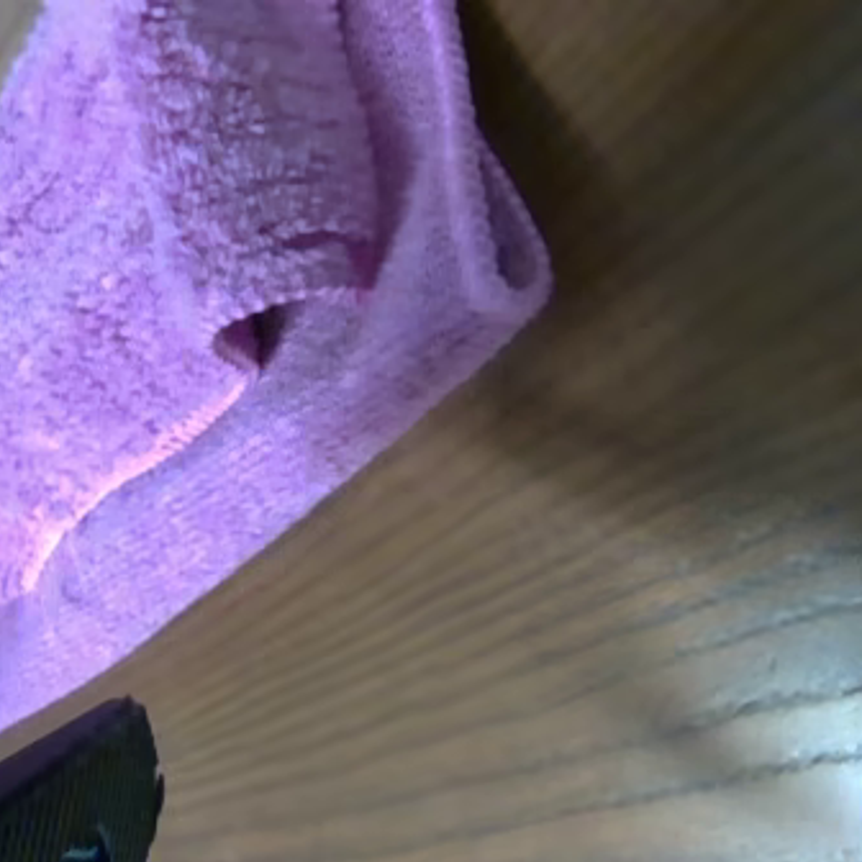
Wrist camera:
How should I move — left/right, up/down — so the gripper aims at the cloth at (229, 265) (centimetres)? Left 4 cm, up 5 cm
How far to go forward till I'm level with the cloth (centimetres)? 4 cm
